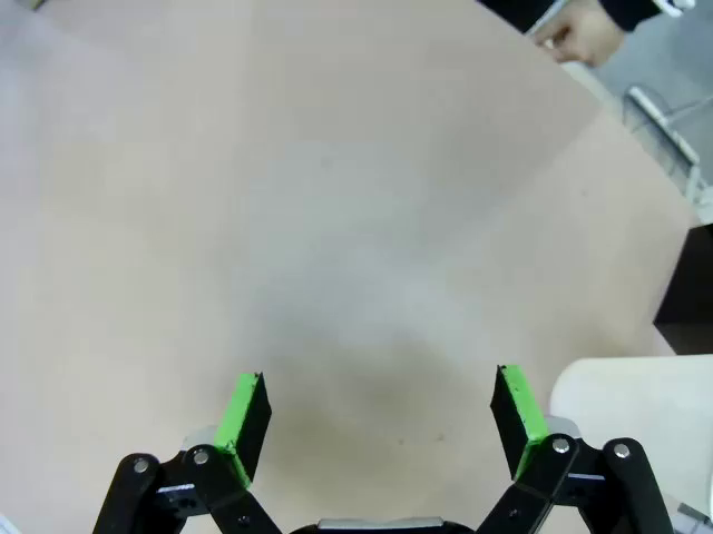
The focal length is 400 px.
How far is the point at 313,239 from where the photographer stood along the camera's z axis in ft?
0.829

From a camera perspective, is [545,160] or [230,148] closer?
[230,148]

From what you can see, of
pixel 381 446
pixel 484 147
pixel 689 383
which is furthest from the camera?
pixel 484 147

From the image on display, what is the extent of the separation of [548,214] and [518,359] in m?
0.109

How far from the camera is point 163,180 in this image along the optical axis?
0.802 ft

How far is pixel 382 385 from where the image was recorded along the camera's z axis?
0.250 m

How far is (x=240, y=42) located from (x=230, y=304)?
0.632 feet

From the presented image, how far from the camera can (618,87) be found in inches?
53.02

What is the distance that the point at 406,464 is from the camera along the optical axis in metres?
0.246

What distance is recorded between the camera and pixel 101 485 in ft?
0.721

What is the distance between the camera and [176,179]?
9.67 inches

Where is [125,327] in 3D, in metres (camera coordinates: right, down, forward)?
(-0.150, 0.033, 0.233)

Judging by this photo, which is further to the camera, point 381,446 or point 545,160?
point 545,160

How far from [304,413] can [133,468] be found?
165 millimetres

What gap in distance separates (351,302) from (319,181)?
0.262 ft

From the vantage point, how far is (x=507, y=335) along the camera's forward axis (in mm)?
262

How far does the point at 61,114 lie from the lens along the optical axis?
0.782 feet

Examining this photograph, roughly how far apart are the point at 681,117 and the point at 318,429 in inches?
77.37

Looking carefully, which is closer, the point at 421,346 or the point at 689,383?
the point at 689,383

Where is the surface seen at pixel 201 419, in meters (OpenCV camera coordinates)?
(-0.099, 0.091, 0.234)

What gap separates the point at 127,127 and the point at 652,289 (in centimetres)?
43.5

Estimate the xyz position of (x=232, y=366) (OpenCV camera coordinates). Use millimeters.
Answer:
(-77, 56, 240)

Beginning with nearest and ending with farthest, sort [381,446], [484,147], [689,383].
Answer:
[689,383] < [381,446] < [484,147]
